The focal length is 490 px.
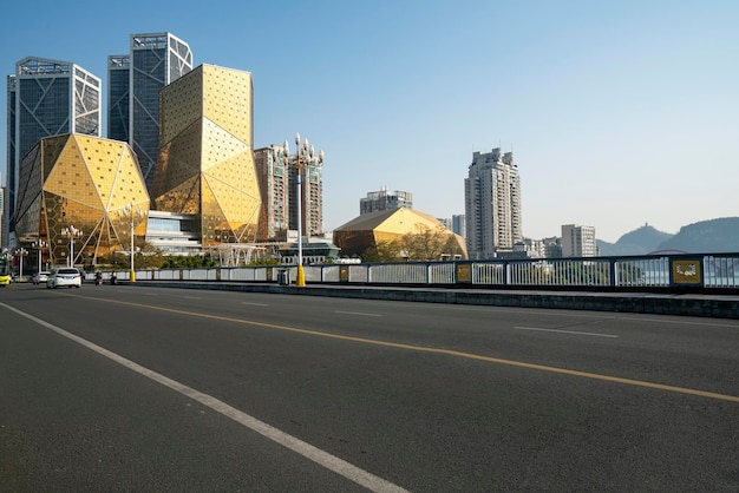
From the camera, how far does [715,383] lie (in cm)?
536

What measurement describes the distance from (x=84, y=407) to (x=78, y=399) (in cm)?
42

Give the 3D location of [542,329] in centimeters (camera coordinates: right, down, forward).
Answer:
(358, 172, 1018)

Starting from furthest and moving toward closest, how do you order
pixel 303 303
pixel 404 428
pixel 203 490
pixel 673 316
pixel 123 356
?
1. pixel 303 303
2. pixel 673 316
3. pixel 123 356
4. pixel 404 428
5. pixel 203 490

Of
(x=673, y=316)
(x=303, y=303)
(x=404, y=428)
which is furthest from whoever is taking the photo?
(x=303, y=303)

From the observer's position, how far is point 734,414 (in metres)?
4.28

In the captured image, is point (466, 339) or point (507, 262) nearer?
point (466, 339)

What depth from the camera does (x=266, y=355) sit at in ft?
24.8

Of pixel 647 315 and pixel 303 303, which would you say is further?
pixel 303 303

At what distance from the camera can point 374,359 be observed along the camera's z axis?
23.2 feet

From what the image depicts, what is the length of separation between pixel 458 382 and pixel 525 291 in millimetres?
14751

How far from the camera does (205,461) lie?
11.5 ft

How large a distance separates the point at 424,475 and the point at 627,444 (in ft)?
5.34

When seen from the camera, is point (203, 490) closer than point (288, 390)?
Yes

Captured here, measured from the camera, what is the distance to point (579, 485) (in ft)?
9.86

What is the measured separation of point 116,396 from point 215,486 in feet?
9.44

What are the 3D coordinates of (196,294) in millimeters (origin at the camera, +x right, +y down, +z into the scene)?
(-9463, 2616, 26875)

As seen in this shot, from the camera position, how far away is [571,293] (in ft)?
61.4

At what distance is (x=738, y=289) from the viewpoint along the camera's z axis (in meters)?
15.6

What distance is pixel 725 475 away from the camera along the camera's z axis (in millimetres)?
3070

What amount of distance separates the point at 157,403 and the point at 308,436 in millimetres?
1996

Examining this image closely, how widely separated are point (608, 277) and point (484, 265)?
5.59 metres

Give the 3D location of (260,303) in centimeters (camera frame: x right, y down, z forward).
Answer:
(-425, 223, 1911)
